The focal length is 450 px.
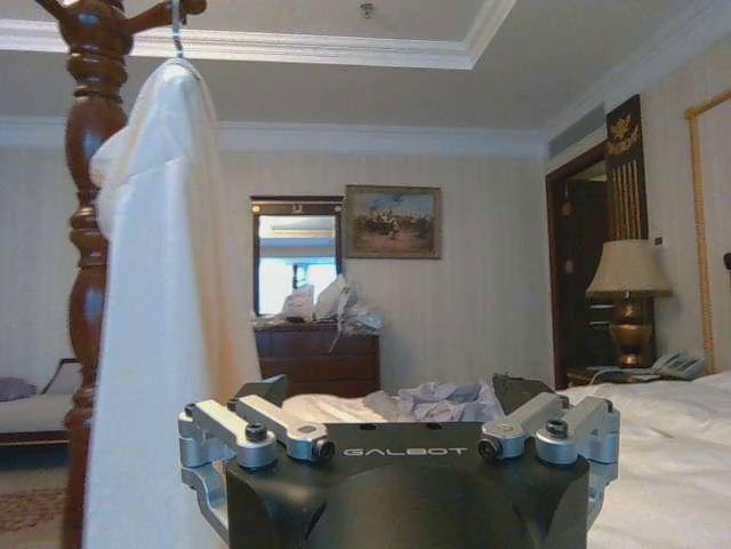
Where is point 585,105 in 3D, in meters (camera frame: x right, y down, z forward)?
(1.618, -1.298, 3.324)

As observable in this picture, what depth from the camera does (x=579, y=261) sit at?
3711 millimetres

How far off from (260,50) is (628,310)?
8.726ft

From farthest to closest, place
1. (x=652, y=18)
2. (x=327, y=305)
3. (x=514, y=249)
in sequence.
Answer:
(x=514, y=249)
(x=327, y=305)
(x=652, y=18)

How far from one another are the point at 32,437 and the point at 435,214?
3.200m

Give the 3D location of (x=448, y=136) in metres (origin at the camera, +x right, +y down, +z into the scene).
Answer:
(0.697, -1.243, 3.890)

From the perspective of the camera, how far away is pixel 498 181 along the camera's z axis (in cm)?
391.9

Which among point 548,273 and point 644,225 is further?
point 548,273

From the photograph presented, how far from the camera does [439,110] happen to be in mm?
3522

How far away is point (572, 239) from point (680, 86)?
1479 mm

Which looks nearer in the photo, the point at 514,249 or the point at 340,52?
the point at 340,52

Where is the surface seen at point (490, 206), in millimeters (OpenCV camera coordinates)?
(1062, -640, 3892)

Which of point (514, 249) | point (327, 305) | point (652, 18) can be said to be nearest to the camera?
point (652, 18)

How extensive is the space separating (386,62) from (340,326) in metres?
1.751

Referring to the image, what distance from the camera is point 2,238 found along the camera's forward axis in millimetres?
3386

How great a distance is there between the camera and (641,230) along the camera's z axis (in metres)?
2.761

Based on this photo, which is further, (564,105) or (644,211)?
(564,105)

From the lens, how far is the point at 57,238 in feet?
11.272

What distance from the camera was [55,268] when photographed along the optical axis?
3418 millimetres

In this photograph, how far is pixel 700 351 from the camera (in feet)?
7.763

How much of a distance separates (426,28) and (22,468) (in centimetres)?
369.1

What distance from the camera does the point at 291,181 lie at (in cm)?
369.6

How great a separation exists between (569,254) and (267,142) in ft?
8.780
